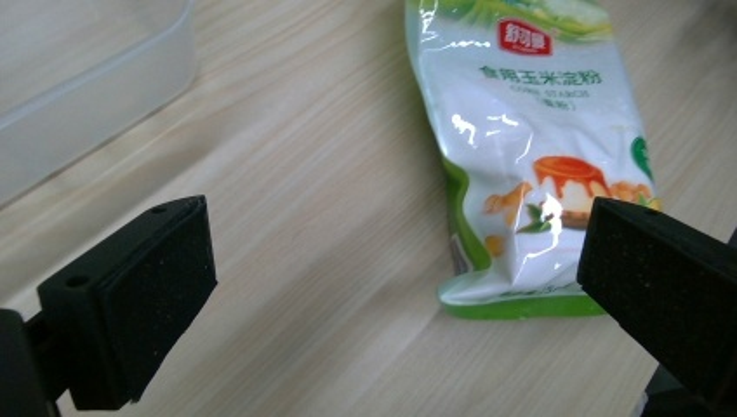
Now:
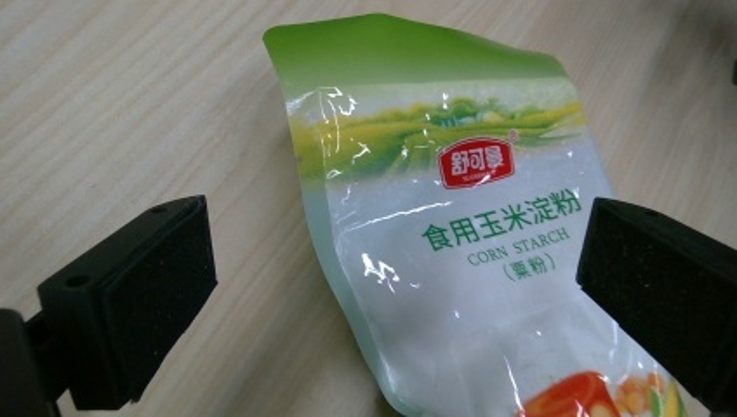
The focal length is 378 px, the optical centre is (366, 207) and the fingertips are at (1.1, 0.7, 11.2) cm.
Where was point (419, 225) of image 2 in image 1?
[478, 63]
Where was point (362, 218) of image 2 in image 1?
[439, 44]
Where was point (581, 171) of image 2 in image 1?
[604, 62]
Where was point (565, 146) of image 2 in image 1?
[594, 46]
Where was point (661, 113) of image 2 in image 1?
[683, 68]
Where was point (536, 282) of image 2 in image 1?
[559, 112]
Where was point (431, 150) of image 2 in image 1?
[494, 14]
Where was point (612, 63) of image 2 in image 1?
[645, 24]
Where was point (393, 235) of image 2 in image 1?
[459, 62]
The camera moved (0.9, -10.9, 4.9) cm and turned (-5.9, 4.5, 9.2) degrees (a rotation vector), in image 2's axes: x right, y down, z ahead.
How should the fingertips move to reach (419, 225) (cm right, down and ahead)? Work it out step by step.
In image 1: (478, 63)
Lens distortion: small
With the camera's turn undone = (478, 63) rotated by (5.9, -4.5, -9.2) degrees = (423, 5)
Shift in y = 5 - 225 = -220 px
Pixels from centre = 5 - 207 = -202 px
Depth = (focal length * move down - pixels from centre * move ahead) / shift = (378 * (-10.9) - (-202) * 4.9) / (-220) = (-4120.2 - (-989.8)) / (-220) = -3130.4 / (-220) = 14.2 cm
Right of the camera = (x - centre x) * depth / focal length = (419 - 366) * 14.2 / 378 = 2.0 cm
Down from the camera = (y - centre y) * depth / focal length = (225 - 207) * 14.2 / 378 = 0.7 cm
From the fingertips = (right, down, depth) - fingertips = (2.0, 0.7, 14.2) - (1.1, 0.7, 11.2) = (0.9, 0.0, 3.0) cm
Is that point where the fingertips would close? no
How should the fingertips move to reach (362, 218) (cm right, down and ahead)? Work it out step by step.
In image 1: (439, 44)
Lens distortion: small
With the camera's turn undone = (439, 44) rotated by (5.9, -4.5, -9.2) degrees = (381, -10)
Shift in y = -10 - 218 = -228 px
Pixels from centre = -10 - 207 = -217 px
Depth = (focal length * move down - pixels from centre * move ahead) / shift = (378 * (-10.9) - (-217) * 4.9) / (-228) = (-4120.2 - (-1063.3)) / (-228) = -3056.9 / (-228) = 13.4 cm
Right of the camera = (x - centre x) * depth / focal length = (362 - 366) * 13.4 / 378 = -0.1 cm
Down from the camera = (y - centre y) * depth / focal length = (218 - 207) * 13.4 / 378 = 0.4 cm
From the fingertips = (right, down, depth) - fingertips = (-0.1, 0.4, 13.4) - (1.1, 0.7, 11.2) = (-1.2, -0.3, 2.2) cm
Is that point where the fingertips would close? no
